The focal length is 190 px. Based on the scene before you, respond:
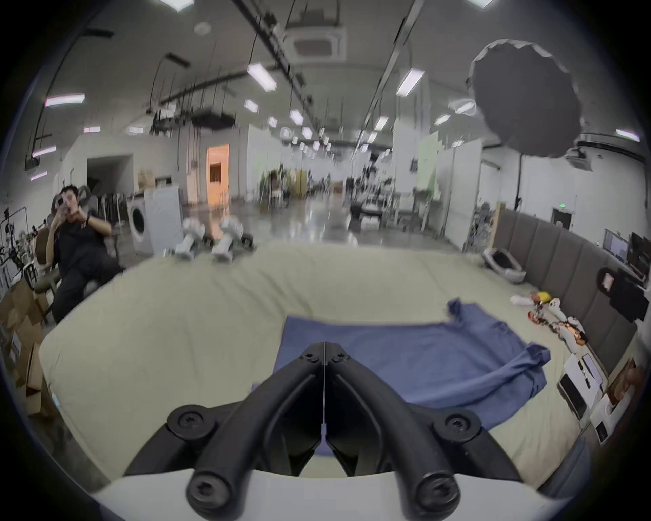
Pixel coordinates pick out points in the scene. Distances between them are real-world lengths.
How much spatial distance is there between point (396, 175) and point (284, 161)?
4.083 metres

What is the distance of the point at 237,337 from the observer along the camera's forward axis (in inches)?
14.59

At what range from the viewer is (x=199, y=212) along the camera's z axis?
16.847ft

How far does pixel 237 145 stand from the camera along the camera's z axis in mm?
5820

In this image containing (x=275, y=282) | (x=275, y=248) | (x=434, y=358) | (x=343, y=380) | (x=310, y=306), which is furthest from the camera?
(x=275, y=248)

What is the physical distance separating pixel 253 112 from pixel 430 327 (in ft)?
27.277

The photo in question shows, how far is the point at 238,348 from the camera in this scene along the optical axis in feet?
1.125

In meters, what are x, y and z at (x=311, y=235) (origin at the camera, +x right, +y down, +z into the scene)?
(-0.227, -0.416, 3.082)

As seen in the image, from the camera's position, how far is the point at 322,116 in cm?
613.7

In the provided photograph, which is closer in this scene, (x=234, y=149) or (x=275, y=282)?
(x=275, y=282)

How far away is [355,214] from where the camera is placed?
4103 mm

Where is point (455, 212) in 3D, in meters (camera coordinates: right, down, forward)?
(2.250, -0.851, 2.777)

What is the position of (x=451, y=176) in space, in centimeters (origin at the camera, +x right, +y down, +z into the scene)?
(234.0, -158.6, 286.9)

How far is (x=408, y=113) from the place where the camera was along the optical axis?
4.528m

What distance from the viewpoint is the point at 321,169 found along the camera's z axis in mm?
6650

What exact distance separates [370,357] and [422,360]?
11.3 centimetres

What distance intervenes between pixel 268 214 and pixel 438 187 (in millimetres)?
4048

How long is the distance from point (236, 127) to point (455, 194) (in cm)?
732.0

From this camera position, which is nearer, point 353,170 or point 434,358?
point 434,358

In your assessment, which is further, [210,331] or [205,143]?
[205,143]

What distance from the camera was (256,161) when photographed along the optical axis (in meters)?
6.217

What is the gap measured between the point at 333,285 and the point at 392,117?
24.864 feet

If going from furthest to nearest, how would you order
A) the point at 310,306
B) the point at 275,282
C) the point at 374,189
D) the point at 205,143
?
1. the point at 205,143
2. the point at 374,189
3. the point at 275,282
4. the point at 310,306
